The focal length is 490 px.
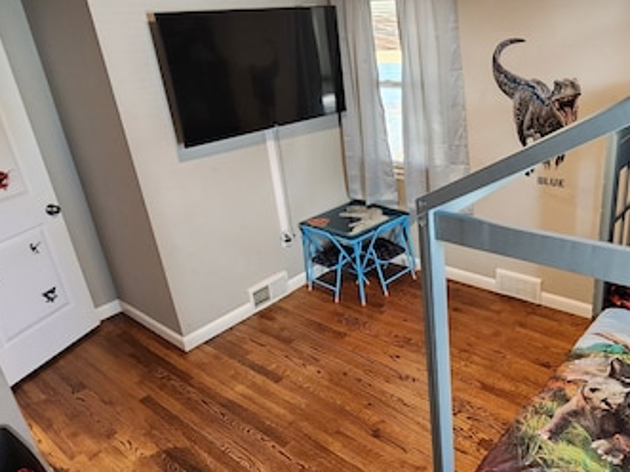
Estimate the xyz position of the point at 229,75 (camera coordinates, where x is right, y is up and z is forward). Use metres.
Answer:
(-0.45, 0.91, 2.90)

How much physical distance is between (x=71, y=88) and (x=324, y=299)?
1.94 metres

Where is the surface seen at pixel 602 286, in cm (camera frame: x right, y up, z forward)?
(132, -24, 206)

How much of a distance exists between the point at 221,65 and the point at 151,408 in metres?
1.85

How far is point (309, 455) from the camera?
2.29 m

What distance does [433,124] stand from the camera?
3.04 metres

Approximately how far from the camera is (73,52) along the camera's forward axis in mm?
2813

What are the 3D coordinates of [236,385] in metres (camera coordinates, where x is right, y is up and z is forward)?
(-0.39, -0.80, 2.84)

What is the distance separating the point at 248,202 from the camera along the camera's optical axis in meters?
3.31

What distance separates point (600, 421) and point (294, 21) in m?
2.72

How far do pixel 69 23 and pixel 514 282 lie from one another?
9.39 ft

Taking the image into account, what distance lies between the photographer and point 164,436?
101 inches

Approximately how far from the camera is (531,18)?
2437 mm

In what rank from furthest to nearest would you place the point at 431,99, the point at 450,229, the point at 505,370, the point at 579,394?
the point at 431,99
the point at 505,370
the point at 579,394
the point at 450,229

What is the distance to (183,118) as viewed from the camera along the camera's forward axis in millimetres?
2802

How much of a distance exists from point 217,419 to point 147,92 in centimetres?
170

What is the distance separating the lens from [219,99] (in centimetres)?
290

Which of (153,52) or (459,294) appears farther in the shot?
(459,294)

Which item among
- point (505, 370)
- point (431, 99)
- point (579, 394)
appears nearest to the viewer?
point (579, 394)

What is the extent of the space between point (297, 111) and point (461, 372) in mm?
1897

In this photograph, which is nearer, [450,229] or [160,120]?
[450,229]

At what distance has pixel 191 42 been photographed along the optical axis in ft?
8.94
